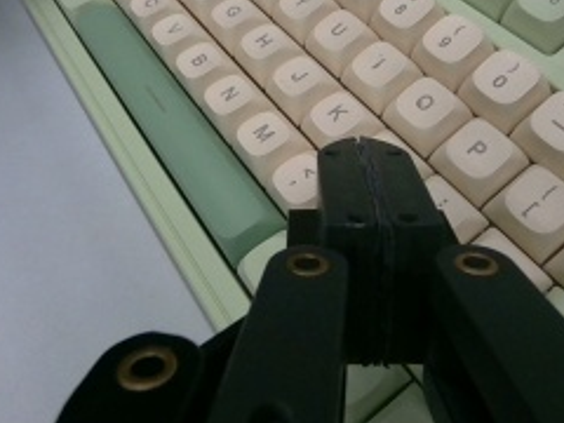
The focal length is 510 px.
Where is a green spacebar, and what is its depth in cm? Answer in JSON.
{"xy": [240, 217], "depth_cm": 13.1}
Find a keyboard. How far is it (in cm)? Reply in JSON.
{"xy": [278, 10], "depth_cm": 16.8}
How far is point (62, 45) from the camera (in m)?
0.191
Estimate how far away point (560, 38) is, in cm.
13.9
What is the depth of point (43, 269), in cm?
16.5
